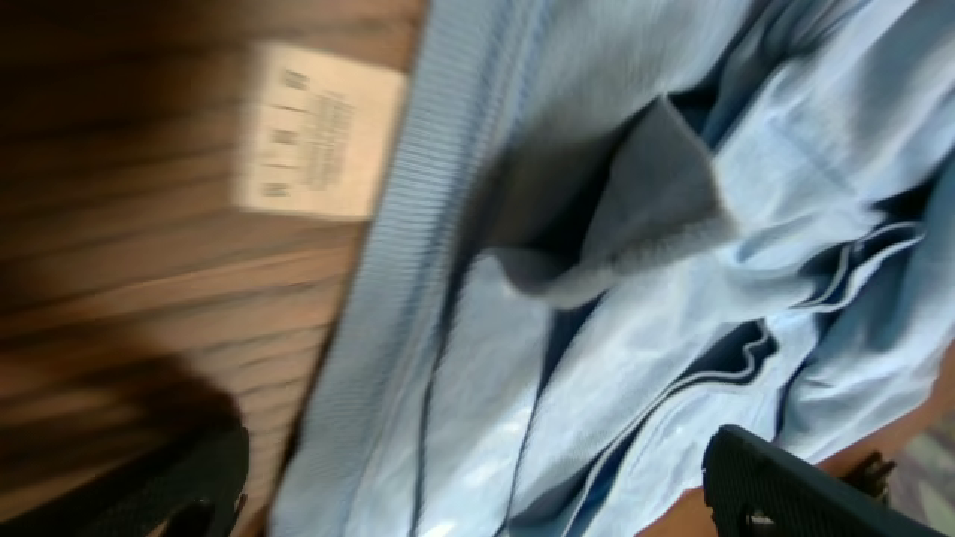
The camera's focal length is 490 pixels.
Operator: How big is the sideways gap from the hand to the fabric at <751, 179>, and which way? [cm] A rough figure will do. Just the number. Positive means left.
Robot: -7
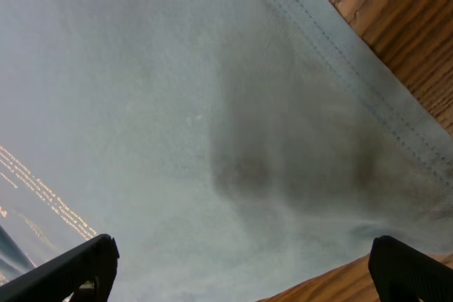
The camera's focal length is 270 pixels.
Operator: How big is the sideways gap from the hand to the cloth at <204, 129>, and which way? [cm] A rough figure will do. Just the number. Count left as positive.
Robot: 2
